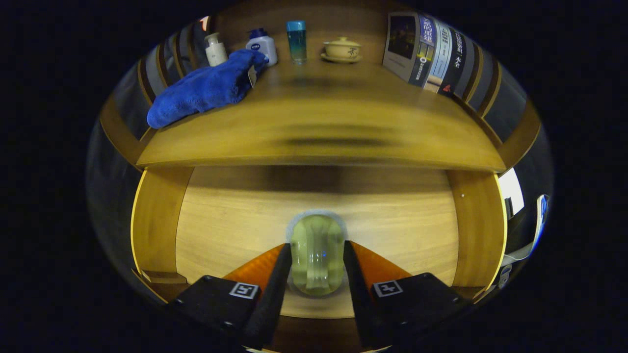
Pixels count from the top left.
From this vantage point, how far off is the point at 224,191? 22.9 centimetres
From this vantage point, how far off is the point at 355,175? 23.7 centimetres
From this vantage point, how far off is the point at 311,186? 23.0 centimetres
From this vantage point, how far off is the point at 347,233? 19.7 centimetres
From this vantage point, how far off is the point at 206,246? 18.6 centimetres
